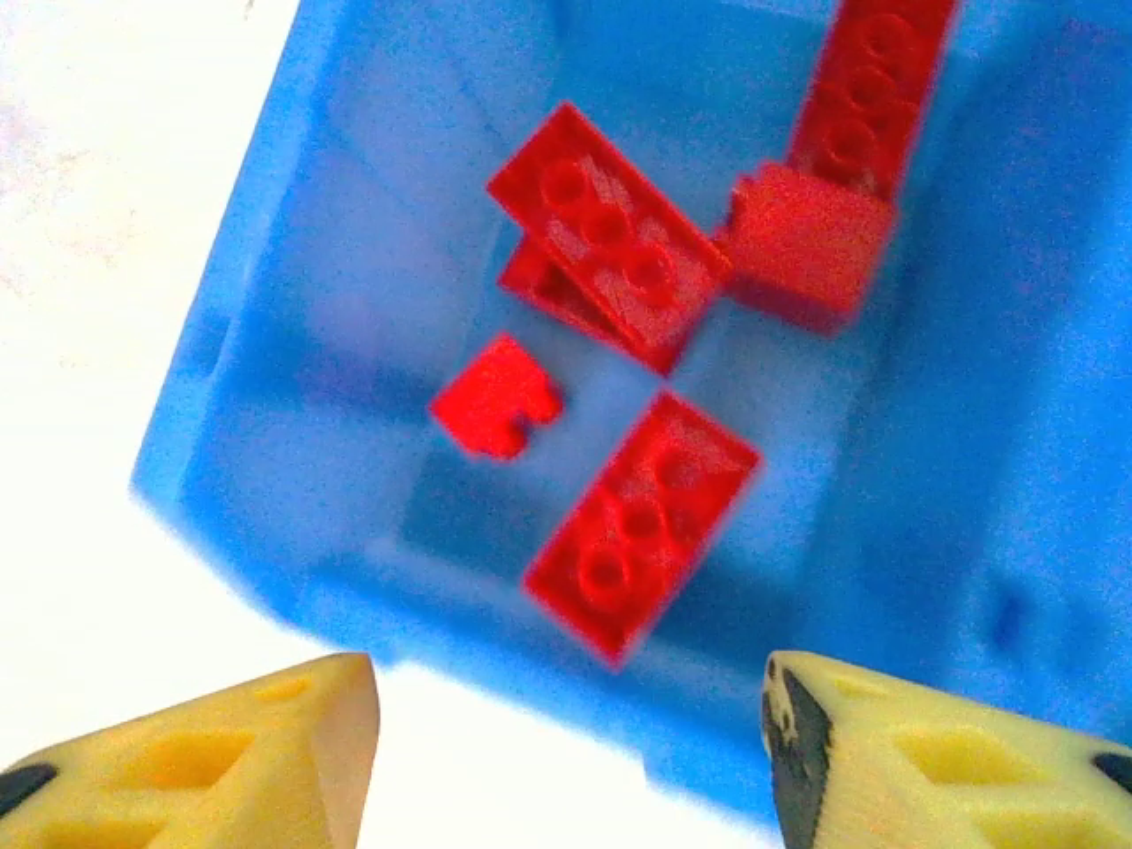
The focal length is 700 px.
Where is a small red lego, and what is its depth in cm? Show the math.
Pixel: (639, 260)
Edges: (520, 151), (694, 322)
Apparent span = √((694 − 520)² + (322 − 151)²) = 244 px
True span ≈ 6.5 cm
Depth = focal length × true span / apparent span = 700 × 6.5 / 244 = 18.6 cm
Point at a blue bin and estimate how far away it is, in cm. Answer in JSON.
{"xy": [933, 529], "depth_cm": 12.7}
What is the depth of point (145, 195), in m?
0.26
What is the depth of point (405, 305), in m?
0.19
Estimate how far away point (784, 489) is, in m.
0.21
